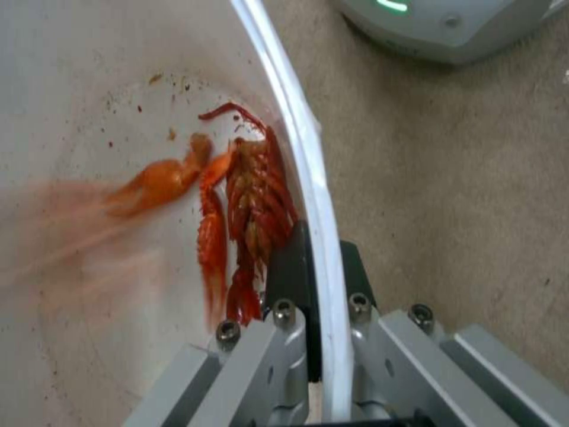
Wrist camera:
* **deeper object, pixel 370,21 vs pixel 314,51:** Pixel 314,51
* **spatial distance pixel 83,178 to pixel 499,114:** 75.1 cm
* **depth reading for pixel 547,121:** 59.1 cm
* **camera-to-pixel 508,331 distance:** 61.4 cm
